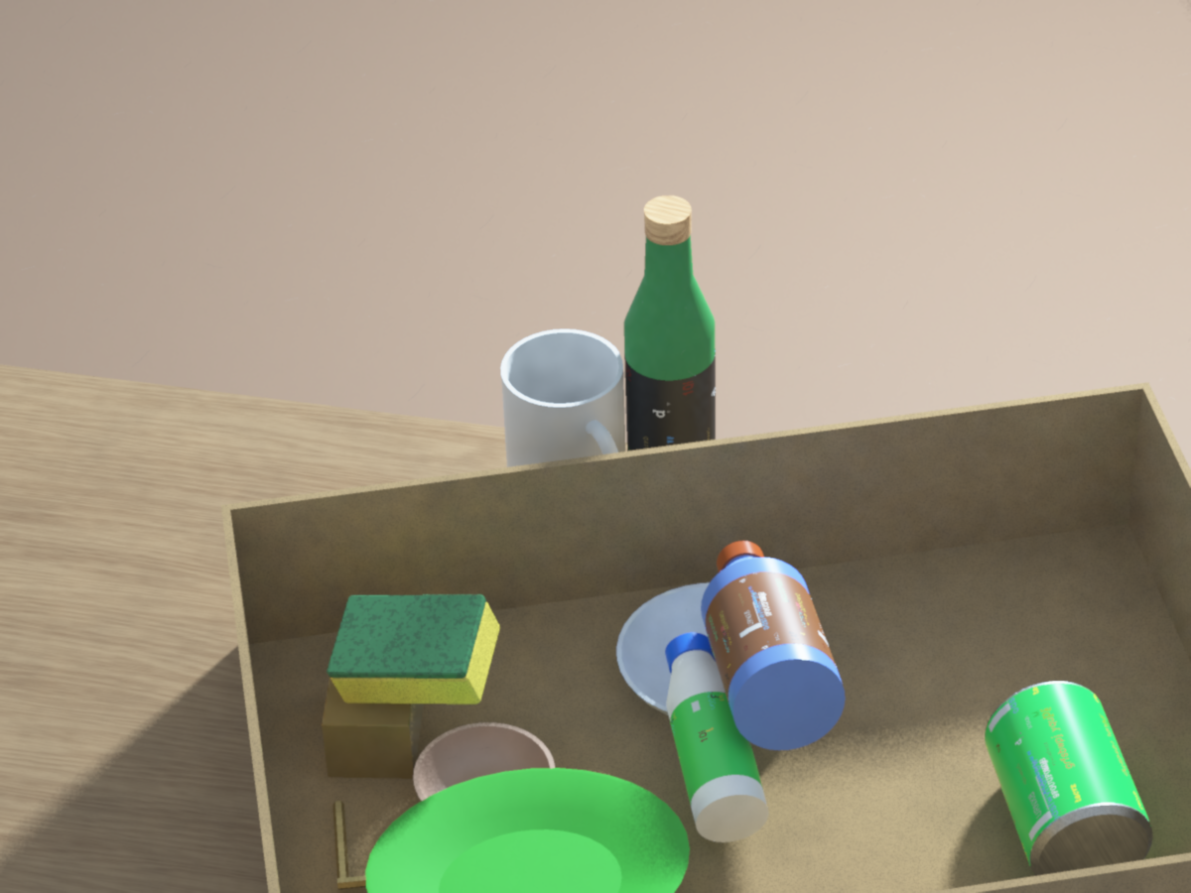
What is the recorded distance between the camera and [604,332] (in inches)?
142.66

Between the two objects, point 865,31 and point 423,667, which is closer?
point 423,667

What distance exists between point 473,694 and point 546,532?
0.165 meters

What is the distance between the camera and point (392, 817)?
6.356 feet

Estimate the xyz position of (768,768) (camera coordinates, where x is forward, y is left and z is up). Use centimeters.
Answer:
(196.0, -10.7, -19.9)

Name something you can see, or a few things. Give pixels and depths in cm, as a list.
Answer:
- sponge (413, 649): 191.4 cm
- bottle (669, 338): 205.4 cm

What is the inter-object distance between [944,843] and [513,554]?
0.341 meters

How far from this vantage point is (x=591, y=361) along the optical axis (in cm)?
212.8

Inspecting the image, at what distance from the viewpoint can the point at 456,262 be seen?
373.2 cm

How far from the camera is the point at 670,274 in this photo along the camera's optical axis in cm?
203.4

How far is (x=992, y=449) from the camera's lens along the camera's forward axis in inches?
80.99

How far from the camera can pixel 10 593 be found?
210.3 cm

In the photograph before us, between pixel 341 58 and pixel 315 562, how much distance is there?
6.990 ft

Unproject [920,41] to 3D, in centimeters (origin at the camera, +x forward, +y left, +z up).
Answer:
(406.0, -41.6, 51.9)

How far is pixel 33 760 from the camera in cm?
198.6

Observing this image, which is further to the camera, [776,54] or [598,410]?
[776,54]

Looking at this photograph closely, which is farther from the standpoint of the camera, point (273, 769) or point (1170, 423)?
point (1170, 423)

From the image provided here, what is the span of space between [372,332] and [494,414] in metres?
0.207
